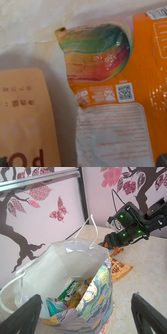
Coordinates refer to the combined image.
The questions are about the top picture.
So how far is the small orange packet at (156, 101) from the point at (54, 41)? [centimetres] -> 12.1 centimetres.
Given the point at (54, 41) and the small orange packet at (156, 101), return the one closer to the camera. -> The small orange packet at (156, 101).
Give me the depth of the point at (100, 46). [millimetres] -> 137 millimetres.
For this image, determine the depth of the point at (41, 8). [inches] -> 8.5 inches.
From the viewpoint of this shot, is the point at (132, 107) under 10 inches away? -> Yes.
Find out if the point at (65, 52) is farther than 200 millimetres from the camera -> No.
